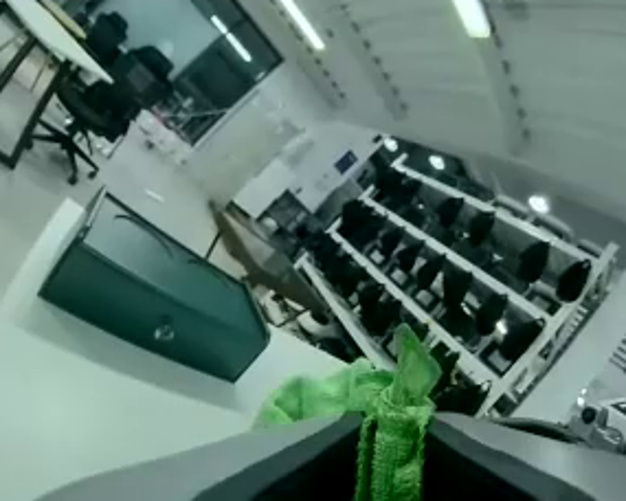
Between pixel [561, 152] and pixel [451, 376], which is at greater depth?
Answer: pixel [561, 152]
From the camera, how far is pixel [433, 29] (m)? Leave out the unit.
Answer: 2.54
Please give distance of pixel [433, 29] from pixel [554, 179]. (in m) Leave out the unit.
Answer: 1.75
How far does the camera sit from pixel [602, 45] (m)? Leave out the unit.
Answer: 1.32
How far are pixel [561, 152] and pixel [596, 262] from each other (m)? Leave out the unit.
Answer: 1.53
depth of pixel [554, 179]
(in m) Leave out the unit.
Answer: 2.37
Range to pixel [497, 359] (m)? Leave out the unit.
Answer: 1.60
